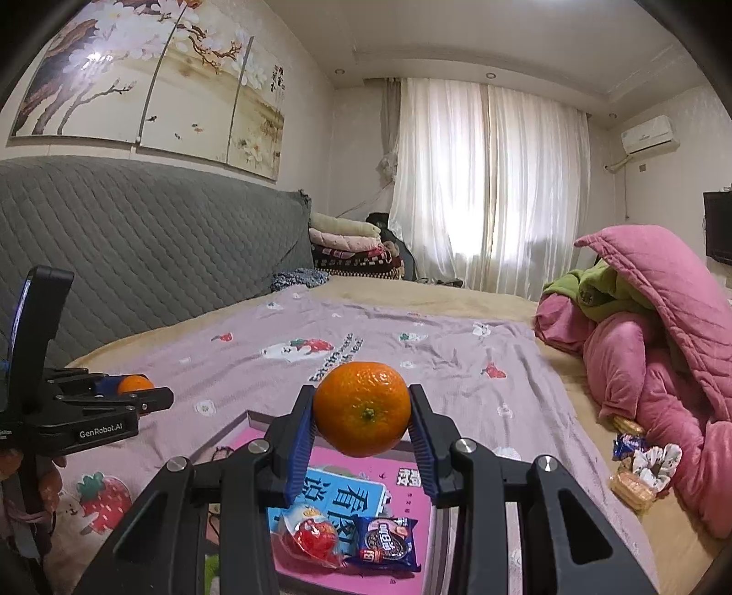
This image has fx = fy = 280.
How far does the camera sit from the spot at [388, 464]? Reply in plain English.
The distance between the camera and the spot at [388, 464] comes out to 34 cm.

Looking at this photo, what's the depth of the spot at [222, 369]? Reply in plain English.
From the lens, the spot at [222, 369] is about 54 cm away.

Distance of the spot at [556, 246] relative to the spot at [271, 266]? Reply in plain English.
The spot at [271, 266] and the spot at [556, 246] sit about 269 cm from each other.

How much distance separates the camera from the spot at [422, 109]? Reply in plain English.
Relative to the camera, the spot at [422, 109] sits at a depth of 226 cm.

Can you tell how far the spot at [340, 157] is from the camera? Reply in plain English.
In camera coordinates, the spot at [340, 157] has a depth of 264 cm.

